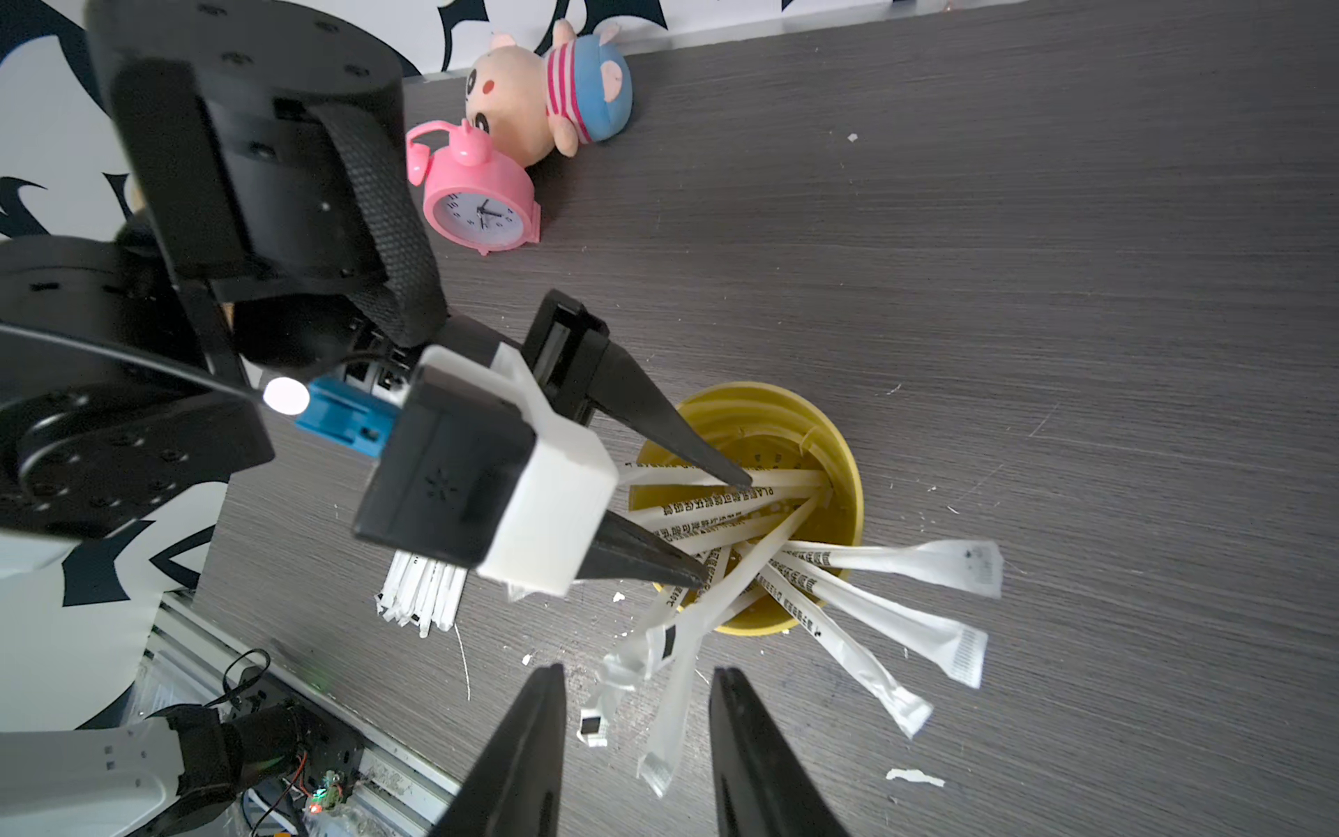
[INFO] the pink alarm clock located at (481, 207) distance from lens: 18.0 inches
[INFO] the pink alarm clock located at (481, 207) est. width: 3.7 inches
